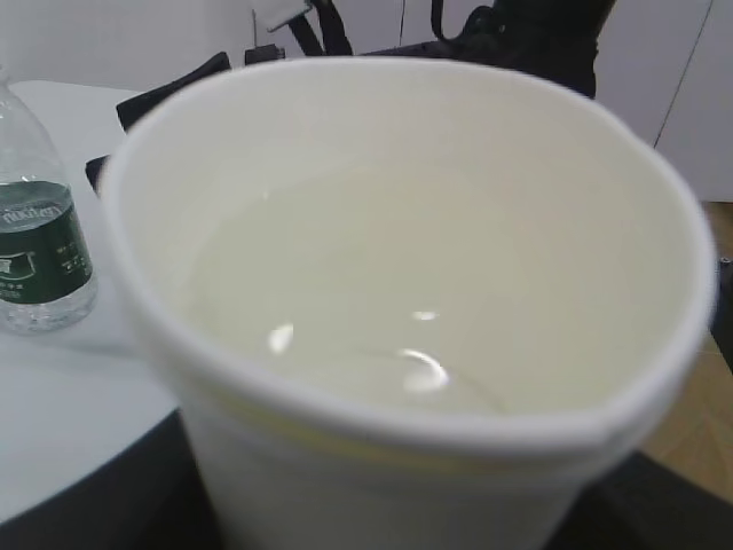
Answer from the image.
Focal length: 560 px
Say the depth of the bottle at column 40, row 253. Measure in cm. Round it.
31 cm.
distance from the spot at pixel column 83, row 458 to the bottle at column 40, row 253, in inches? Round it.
4 in.
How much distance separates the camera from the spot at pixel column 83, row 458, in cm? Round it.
29 cm.
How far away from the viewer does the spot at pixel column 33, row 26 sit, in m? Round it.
0.75 m.
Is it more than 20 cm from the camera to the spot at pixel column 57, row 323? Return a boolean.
True
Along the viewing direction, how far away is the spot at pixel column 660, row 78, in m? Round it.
1.17 m.
